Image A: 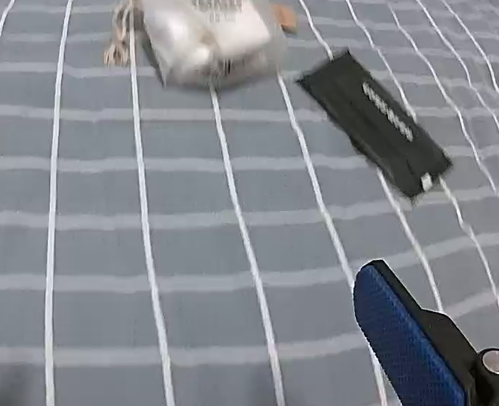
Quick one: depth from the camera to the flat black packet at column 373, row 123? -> Around 298 millimetres
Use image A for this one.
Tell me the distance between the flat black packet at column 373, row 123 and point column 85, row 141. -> Around 188 millimetres
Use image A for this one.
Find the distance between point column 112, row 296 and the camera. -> Around 195 millimetres
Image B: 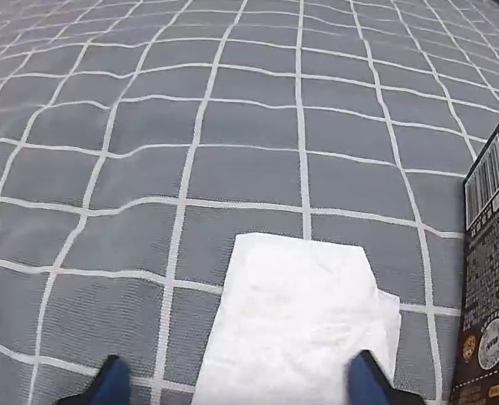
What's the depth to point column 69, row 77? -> Around 225 millimetres
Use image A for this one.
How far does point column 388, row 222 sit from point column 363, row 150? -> Around 55 millimetres
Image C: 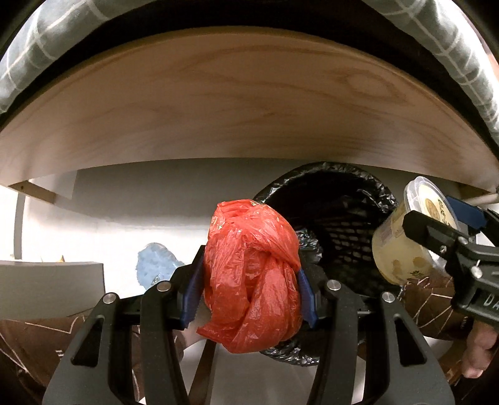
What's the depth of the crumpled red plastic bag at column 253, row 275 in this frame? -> Around 82 millimetres
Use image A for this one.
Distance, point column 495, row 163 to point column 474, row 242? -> Around 91 millimetres
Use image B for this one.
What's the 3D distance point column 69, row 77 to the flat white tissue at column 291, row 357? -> Around 218 millimetres
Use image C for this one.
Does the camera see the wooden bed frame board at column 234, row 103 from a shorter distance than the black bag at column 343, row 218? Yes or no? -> Yes
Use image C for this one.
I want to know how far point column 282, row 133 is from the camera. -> Around 183 millimetres
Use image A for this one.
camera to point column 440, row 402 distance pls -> Around 75 millimetres
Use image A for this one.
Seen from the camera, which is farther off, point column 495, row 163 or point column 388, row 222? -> Point column 495, row 163
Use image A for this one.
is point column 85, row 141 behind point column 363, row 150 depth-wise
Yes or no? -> No
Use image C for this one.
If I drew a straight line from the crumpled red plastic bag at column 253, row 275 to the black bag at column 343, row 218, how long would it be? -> Around 280 millimetres
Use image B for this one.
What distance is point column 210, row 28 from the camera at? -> Around 271 millimetres
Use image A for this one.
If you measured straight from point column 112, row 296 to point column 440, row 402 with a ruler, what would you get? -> Around 155 millimetres
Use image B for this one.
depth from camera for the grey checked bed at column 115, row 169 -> Around 169 millimetres
